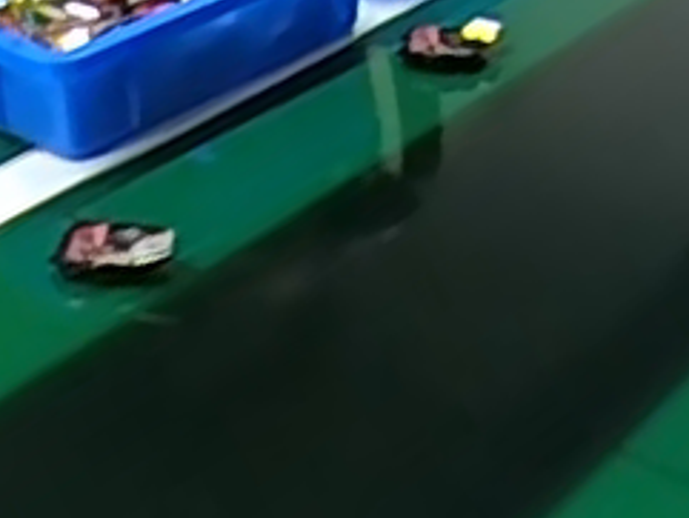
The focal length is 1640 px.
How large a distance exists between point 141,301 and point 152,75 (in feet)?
0.455

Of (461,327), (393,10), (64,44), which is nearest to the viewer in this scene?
(64,44)

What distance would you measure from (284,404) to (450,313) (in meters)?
0.295

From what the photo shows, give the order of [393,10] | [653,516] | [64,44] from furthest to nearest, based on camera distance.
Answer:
[393,10] > [64,44] > [653,516]

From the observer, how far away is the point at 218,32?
836 millimetres

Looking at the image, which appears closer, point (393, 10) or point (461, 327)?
point (393, 10)

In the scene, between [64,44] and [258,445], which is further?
[258,445]

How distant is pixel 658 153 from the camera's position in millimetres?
2060

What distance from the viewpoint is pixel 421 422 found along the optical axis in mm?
2474

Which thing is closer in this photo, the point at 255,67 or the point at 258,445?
the point at 255,67

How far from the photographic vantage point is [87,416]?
229.3cm

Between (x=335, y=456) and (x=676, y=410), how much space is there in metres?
1.923

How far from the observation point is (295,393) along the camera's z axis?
2.483m

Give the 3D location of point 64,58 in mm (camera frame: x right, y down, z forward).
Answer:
(-132, -94, 764)

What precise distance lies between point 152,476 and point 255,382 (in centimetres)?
22.7

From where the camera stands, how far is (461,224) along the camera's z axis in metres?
2.319

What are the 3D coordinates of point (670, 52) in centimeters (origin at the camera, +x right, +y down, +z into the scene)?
(39.4, -24.8, 196.7)

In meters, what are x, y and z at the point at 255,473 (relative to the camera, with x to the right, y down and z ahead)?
(-0.133, 0.321, 2.492)

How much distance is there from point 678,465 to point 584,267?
1.682 meters

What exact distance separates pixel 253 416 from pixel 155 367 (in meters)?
0.192

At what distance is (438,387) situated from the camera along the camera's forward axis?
8.028 feet

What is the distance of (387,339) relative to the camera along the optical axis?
2439mm

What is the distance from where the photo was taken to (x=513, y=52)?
2.178 metres
